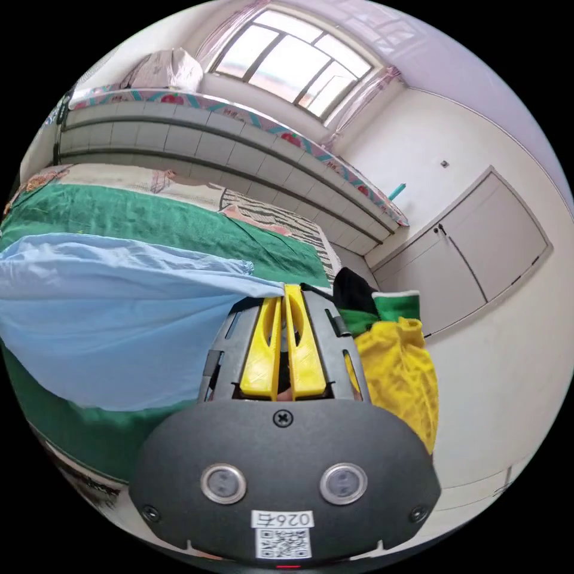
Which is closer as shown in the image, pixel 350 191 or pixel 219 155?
pixel 219 155

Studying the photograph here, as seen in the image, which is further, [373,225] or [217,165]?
[373,225]

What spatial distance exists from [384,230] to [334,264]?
88.00 inches

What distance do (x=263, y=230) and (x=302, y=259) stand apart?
29.8 cm

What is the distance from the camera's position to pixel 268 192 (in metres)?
1.811

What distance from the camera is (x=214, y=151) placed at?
1212 mm

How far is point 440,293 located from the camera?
197.9 cm

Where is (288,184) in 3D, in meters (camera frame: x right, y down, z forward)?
(-0.010, -1.277, 1.762)

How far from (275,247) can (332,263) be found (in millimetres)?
470

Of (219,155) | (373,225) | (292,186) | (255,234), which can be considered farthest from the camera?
(373,225)

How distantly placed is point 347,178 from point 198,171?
5.657ft

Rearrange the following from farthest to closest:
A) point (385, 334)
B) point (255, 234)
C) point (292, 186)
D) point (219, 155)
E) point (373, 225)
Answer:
point (373, 225)
point (292, 186)
point (219, 155)
point (255, 234)
point (385, 334)

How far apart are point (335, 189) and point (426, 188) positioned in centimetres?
188.7

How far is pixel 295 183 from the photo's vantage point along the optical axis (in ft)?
5.807

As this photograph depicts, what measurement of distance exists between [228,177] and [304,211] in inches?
43.01

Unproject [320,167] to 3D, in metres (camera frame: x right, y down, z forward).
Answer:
(0.360, -1.427, 1.606)

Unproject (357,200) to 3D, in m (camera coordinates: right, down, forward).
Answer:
(0.966, -1.305, 2.081)

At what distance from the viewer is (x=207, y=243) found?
688 mm

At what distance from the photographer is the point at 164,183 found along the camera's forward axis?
28.69 inches

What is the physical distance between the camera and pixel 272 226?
1.051 m

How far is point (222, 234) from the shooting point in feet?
2.494

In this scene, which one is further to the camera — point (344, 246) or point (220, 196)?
point (344, 246)

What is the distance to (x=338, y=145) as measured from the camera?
3.240 m
